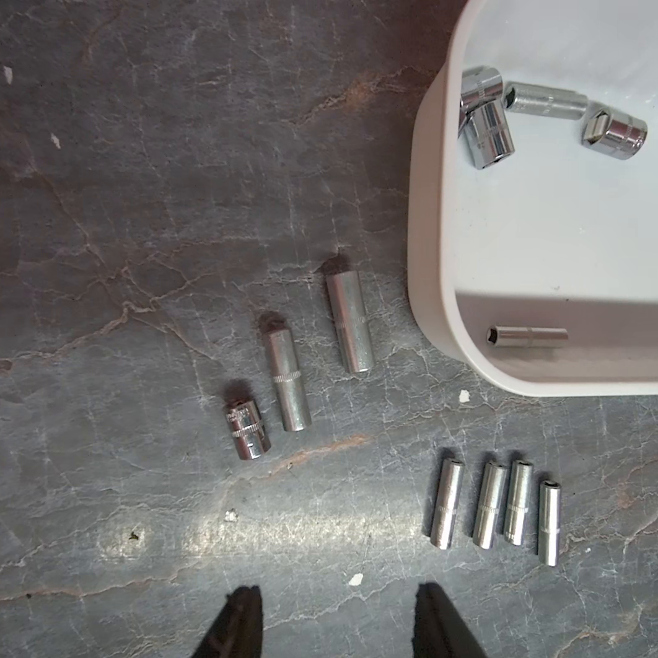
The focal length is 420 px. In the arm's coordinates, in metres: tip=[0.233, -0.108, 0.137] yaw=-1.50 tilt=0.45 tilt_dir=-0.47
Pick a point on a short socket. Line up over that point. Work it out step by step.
Short socket: at (248, 429)
Going straight down, the gripper lands at: (278, 450)
Error right in the image ≈ -0.015 m
Error up in the image ≈ 0.014 m
Image right, in the arm's axes = (cos(yaw), sin(yaw)) = (cos(-1.50), sin(-1.50)) = (0.071, -0.997)
Image up, in the arm's axes = (-sin(yaw), cos(yaw)) = (0.997, 0.071)
Move = error right × image right + error up × image up = -0.015 × (0.071, -0.997) + 0.014 × (0.997, 0.071) = (0.013, 0.016) m
New position = tip + move = (0.233, -0.108) + (0.013, 0.016) = (0.246, -0.092) m
Distance to move = √(0.013² + 0.016²) = 0.021 m
Lined up before moving (within 0.02 m)? 0.021 ≥ 0.02, so no
